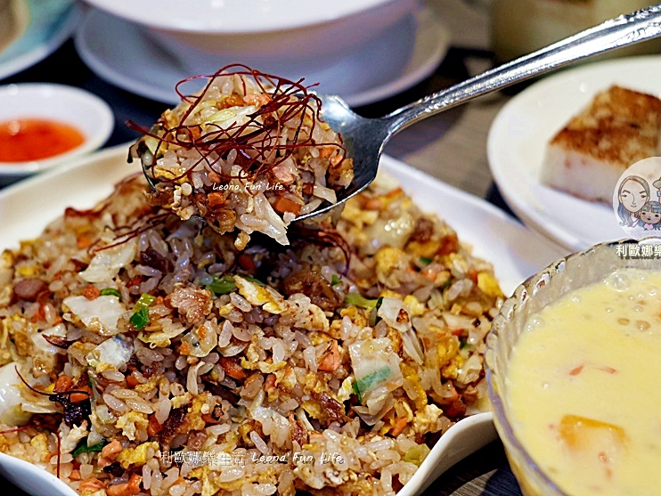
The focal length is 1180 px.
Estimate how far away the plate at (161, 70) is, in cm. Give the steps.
Edges: (74, 47), (450, 45)
Actual size ≈ 20.7 cm
Size in pixels = √((450 - 74)² + (47 - 45)²) = 376 px
Distance = focal length × actual size / size in pixels = 1180 × 20.7 / 376 = 65.0 cm
